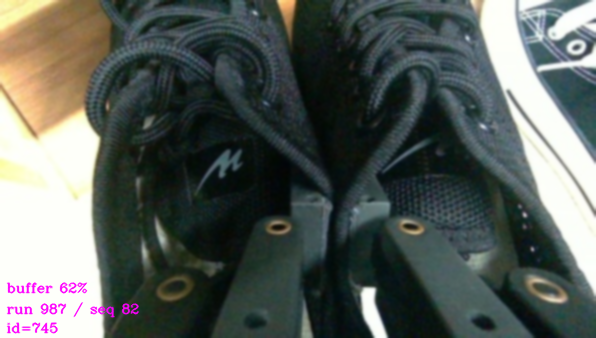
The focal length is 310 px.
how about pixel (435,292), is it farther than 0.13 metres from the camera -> No.
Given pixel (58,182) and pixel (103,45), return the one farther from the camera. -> Pixel (103,45).
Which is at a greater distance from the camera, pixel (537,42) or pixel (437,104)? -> Pixel (537,42).
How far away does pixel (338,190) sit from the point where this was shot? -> 0.087 metres.
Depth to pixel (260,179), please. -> 0.098 metres.
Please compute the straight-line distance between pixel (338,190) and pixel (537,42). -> 0.222 metres.
